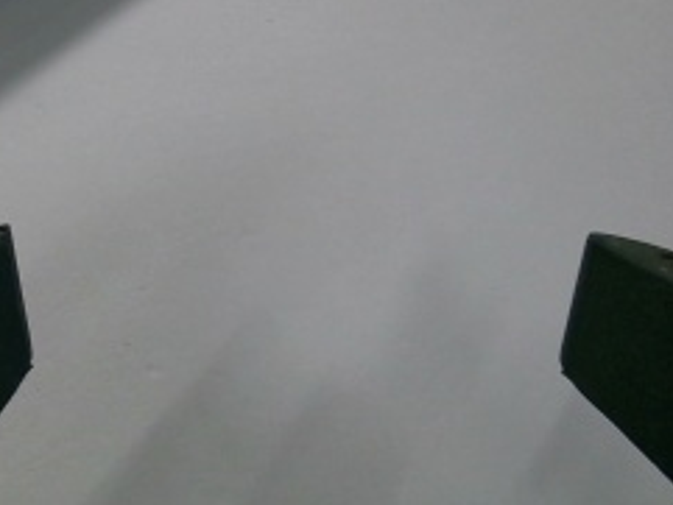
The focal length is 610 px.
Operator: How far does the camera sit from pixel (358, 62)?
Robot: 19 centimeters
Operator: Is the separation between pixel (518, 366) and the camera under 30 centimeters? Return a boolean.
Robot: true
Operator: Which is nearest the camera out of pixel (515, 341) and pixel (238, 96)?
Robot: pixel (515, 341)
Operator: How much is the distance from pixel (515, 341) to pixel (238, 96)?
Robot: 10 centimeters
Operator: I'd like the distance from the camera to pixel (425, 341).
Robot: 14 centimeters
